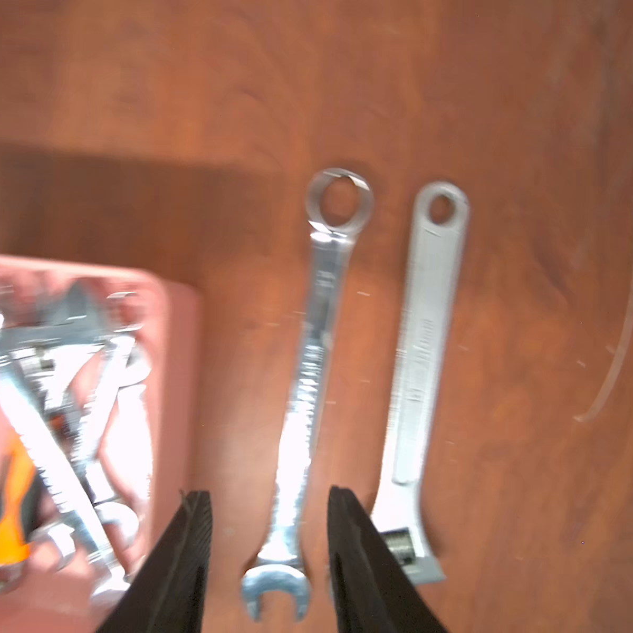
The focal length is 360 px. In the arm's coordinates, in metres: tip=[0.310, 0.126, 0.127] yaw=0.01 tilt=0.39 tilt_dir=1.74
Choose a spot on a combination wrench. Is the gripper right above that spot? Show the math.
Combination wrench: pixel (312, 351)
Spot straight below the gripper: (293, 389)
Gap right in the image ≈ 0.011 m
Gap up in the image ≈ 0.022 m
Image right, in the arm's axes = (cos(yaw), sin(yaw)) = (cos(0.01), sin(0.01)) = (1.000, 0.010)
Image up, in the arm's axes = (-sin(yaw), cos(yaw)) = (-0.010, 1.000)
Move = gap right · image right + gap up · image up = 0.011 · (1.000, 0.010) + 0.022 · (-0.010, 1.000) = (0.011, 0.022) m
Target = tip + move = (0.310, 0.126) + (0.011, 0.022) = (0.321, 0.148) m
Length of the move = √(0.011² + 0.022²) = 0.025 m
Lined up (within 0.02 m)? 0.025 ≥ 0.02, so no
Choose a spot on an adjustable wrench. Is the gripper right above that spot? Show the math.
Adjustable wrench: pixel (418, 351)
Spot straight below the gripper: (293, 389)
Gap right in the image ≈ 0.070 m
Gap up in the image ≈ 0.023 m
Image right, in the arm's axes = (cos(yaw), sin(yaw)) = (cos(0.01), sin(0.01)) = (1.000, 0.010)
Image up, in the arm's axes = (-sin(yaw), cos(yaw)) = (-0.010, 1.000)
Move = gap right · image right + gap up · image up = 0.070 · (1.000, 0.010) + 0.023 · (-0.010, 1.000) = (0.070, 0.024) m
Target = tip + move = (0.310, 0.126) + (0.070, 0.024) = (0.380, 0.150) m
Length of the move = √(0.070² + 0.024²) = 0.074 m
Lined up (within 0.02 m)? 0.074 ≥ 0.02, so no
